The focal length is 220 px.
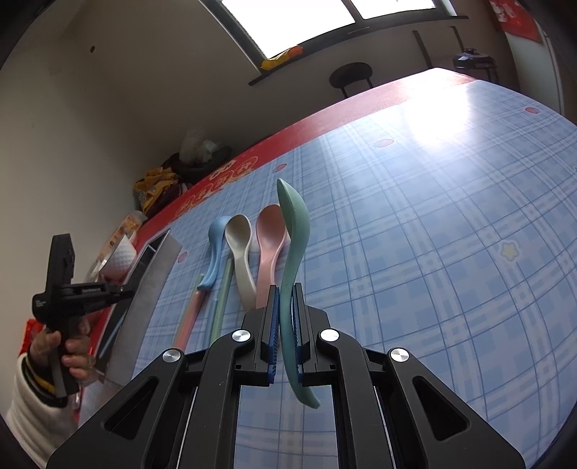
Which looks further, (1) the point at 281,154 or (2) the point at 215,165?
(2) the point at 215,165

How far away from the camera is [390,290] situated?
0.130 meters

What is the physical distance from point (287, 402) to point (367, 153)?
273mm

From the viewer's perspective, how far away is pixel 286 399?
114 millimetres

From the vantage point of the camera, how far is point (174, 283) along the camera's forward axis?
0.997ft

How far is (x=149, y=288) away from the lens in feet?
0.947

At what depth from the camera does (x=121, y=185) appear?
3.122ft

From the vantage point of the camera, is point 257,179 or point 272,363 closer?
point 272,363

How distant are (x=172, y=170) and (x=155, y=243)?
2.830 feet

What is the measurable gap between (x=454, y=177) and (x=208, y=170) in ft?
3.671

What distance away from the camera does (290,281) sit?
118mm

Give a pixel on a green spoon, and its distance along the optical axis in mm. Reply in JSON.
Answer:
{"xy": [294, 231], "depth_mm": 128}

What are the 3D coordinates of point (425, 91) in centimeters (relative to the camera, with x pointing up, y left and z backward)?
(28.6, -27.3, -29.4)

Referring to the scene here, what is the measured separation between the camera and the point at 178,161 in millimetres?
1130

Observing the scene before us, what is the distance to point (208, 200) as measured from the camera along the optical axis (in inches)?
18.53

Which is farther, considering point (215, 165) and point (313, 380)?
point (215, 165)

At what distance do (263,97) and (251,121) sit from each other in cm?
16.4

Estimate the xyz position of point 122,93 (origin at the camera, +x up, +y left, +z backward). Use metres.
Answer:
(0.998, 1.104, -0.965)
